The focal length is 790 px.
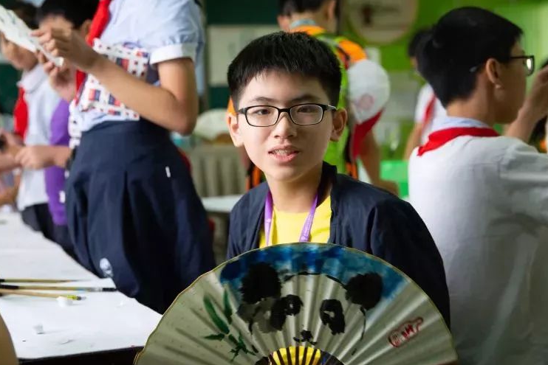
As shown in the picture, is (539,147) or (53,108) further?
(53,108)

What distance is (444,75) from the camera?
1.71m

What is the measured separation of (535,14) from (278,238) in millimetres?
6018

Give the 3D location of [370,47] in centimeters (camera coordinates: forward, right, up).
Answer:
(682, 82, 116)

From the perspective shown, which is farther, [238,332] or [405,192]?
[405,192]

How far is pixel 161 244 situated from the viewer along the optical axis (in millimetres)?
1853

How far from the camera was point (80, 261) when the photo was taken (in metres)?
2.01

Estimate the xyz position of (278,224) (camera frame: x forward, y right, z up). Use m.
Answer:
(1.40, 0.01, -0.07)

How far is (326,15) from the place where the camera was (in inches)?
113

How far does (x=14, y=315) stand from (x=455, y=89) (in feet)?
3.27

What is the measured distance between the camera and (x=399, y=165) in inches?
122

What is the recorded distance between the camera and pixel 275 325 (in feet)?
3.26

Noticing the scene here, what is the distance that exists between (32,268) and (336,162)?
1046 mm

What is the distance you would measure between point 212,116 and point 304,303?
13.0 ft

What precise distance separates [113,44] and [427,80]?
732 mm

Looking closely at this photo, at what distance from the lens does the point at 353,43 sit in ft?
9.27

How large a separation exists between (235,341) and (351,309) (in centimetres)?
15

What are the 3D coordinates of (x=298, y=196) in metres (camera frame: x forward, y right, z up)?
(1.38, 0.04, -0.02)

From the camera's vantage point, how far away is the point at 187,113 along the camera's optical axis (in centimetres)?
177

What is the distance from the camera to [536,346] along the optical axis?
1560 mm

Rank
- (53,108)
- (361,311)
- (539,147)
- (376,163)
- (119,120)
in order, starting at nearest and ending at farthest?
(361,311) < (119,120) < (539,147) < (53,108) < (376,163)

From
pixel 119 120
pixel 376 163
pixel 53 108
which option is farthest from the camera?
pixel 376 163

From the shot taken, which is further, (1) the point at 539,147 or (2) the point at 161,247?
(1) the point at 539,147
